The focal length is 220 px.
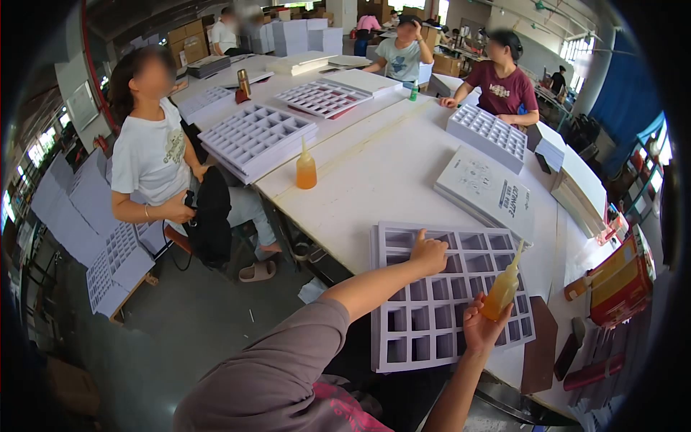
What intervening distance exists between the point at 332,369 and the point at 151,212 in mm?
656

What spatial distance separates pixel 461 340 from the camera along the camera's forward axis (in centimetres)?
35.5

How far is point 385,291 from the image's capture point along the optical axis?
14.12 inches

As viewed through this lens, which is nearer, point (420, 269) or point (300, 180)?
point (420, 269)

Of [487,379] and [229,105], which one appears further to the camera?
[229,105]

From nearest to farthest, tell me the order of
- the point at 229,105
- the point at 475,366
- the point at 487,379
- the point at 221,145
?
1. the point at 475,366
2. the point at 487,379
3. the point at 221,145
4. the point at 229,105

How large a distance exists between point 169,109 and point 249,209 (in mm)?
558

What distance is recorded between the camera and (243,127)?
2.656ft

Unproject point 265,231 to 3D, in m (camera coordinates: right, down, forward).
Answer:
(-0.370, 0.082, 1.045)

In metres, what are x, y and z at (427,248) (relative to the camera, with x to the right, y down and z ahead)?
(0.193, 0.075, 0.463)

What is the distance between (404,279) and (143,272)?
154.4 cm

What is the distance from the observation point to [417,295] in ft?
1.480

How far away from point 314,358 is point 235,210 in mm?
823

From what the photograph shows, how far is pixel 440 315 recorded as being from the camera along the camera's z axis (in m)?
0.427

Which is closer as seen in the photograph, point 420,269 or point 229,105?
point 420,269

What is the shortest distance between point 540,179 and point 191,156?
1.645 m

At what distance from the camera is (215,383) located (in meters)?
0.122

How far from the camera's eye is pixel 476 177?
2.280 feet

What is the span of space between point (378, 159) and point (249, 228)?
0.892 meters

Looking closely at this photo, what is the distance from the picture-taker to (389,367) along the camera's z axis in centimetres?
34.0

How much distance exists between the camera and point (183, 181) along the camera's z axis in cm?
69.1

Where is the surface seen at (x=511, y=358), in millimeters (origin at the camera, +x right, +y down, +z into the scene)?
(454, 383, 359)

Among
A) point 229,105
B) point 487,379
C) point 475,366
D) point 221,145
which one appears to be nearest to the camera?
point 475,366
